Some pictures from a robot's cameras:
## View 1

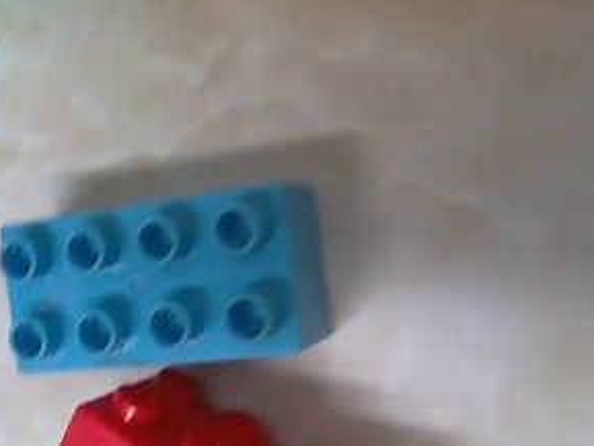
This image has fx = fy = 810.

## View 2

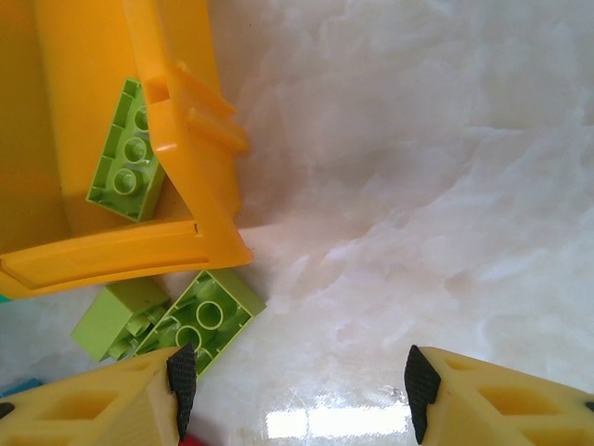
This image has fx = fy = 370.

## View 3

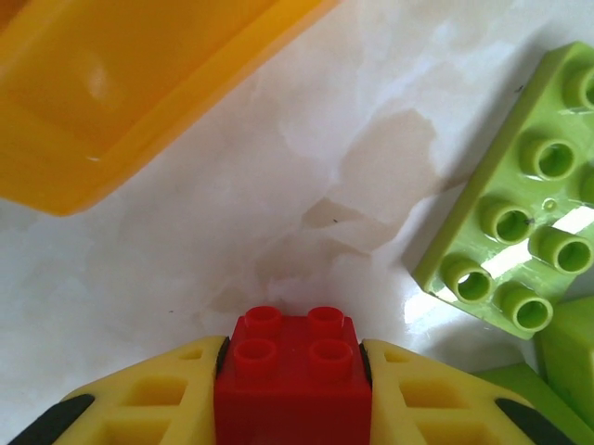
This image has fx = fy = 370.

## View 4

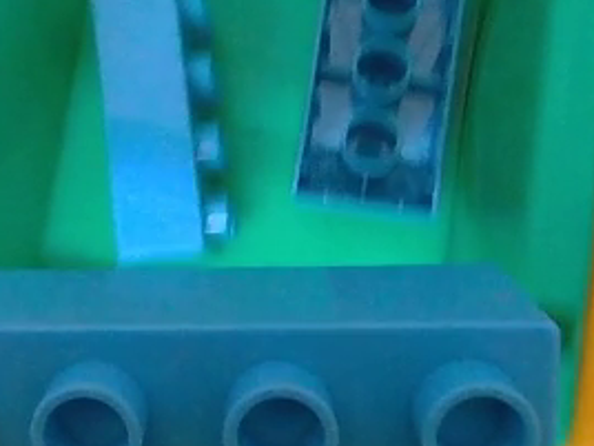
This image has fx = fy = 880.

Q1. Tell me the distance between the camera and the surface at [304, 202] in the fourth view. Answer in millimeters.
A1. Around 213 mm.

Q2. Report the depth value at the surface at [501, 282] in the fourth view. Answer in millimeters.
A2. It's 88 mm away.

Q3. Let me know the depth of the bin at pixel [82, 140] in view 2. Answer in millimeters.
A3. Close to 197 mm.

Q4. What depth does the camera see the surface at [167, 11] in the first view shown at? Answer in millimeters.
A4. Roughly 174 mm.

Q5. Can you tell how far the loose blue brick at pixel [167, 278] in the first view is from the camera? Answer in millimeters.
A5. Approximately 154 mm.

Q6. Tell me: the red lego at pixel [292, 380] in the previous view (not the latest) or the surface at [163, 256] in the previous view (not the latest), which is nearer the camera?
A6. The closer one is the red lego at pixel [292, 380] in the previous view (not the latest).

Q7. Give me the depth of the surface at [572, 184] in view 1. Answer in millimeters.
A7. About 148 mm.

